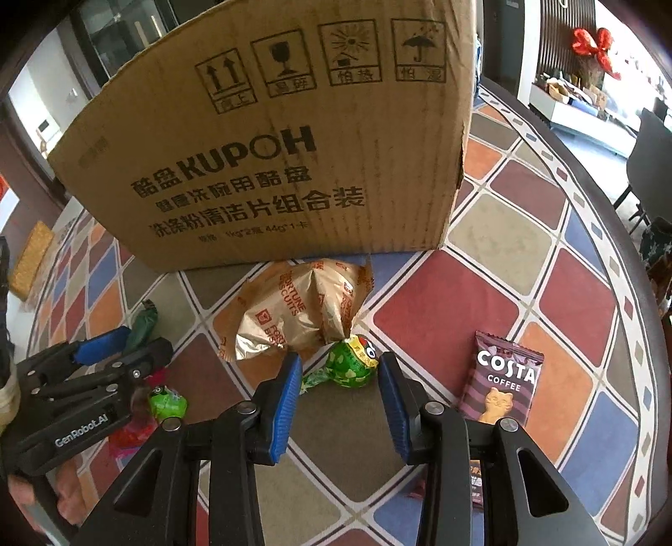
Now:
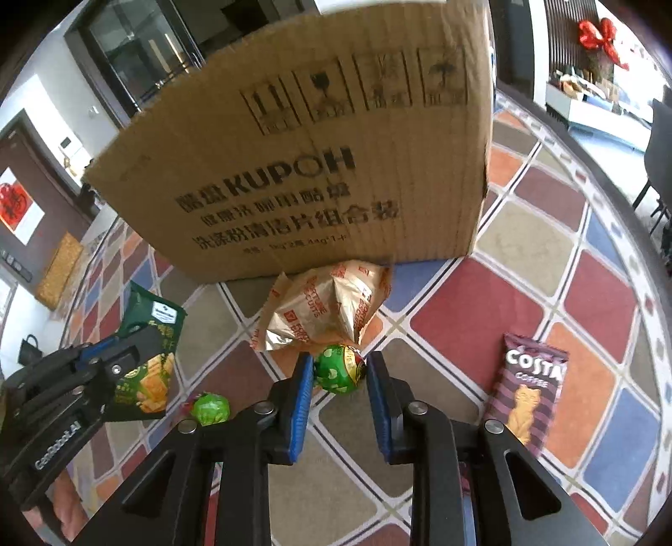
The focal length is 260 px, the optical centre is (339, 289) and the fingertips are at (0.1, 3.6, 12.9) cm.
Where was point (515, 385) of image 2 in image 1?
[486, 389]
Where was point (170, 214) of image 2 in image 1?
[126, 199]
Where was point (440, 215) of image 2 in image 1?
[409, 204]
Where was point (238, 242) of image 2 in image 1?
[194, 229]
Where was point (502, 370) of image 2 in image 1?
[472, 372]
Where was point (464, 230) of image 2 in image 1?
[435, 220]
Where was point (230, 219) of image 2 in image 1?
[185, 204]
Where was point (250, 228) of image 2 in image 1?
[206, 214]
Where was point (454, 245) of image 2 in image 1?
[423, 237]
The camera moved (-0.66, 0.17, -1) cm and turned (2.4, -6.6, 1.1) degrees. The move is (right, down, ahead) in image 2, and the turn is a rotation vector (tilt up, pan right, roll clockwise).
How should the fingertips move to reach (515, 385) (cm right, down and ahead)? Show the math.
Match in image 1: (486, 389)
Lens distortion: too large to triangulate
Depth ≈ 10.4 cm
Right of the camera ≈ 9.0 cm
Down from the camera ≈ 5.0 cm
Offset = (right, down, depth) - fingertips = (9.0, 5.0, 10.4) - (0.1, 3.6, 12.9) = (8.9, 1.4, -2.5) cm
If I closed now, would that point be between the fingertips? no
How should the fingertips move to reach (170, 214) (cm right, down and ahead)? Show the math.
Match in image 1: (126, 199)
Lens distortion: too large to triangulate
Depth ≈ 13.1 cm
Right of the camera ≈ -10.5 cm
Down from the camera ≈ -4.6 cm
Offset = (right, down, depth) - fingertips = (-10.5, -4.6, 13.1) - (0.1, 3.6, 12.9) = (-10.6, -8.2, 0.2) cm
If I closed now, would that point be between the fingertips? no
